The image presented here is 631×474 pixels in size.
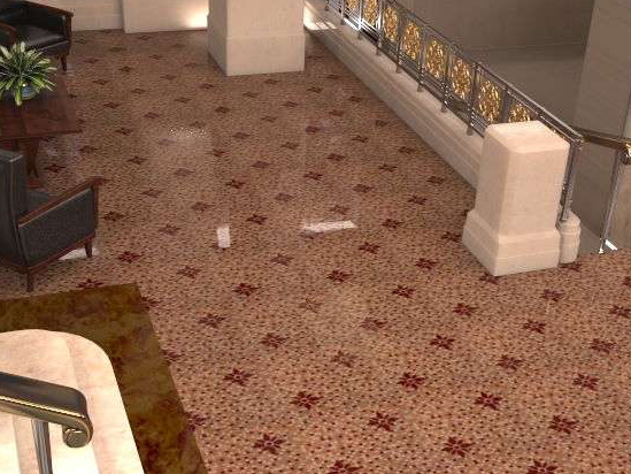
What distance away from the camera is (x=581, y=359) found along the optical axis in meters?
5.31

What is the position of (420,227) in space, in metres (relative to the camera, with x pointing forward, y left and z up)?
(6.58, -0.68, 0.06)

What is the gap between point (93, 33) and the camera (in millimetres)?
9753

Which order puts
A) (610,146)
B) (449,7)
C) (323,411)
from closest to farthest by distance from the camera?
(323,411) < (610,146) < (449,7)

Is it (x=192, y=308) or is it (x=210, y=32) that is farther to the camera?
(x=210, y=32)

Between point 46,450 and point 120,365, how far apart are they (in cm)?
168

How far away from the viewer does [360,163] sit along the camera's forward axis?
24.3 feet

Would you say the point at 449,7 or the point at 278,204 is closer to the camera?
the point at 278,204

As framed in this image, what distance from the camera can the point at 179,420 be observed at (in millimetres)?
4755

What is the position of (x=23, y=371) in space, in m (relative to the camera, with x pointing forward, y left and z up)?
(4.81, 1.37, -0.63)

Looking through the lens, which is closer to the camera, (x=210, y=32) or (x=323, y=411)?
(x=323, y=411)

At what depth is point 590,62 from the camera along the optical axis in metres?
12.8

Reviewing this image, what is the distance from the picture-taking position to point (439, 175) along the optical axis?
7295mm

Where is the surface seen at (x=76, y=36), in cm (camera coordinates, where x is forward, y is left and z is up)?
(967, 221, 185)

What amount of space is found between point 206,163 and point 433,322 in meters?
2.45

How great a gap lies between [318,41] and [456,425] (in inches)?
229

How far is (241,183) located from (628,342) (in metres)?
2.88

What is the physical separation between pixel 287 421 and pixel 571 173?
2414 mm

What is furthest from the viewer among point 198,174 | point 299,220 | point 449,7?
point 449,7

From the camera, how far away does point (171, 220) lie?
6.53 metres

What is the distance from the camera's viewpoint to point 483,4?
19216 mm

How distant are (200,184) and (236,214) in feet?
1.66

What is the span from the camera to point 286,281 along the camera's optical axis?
233 inches
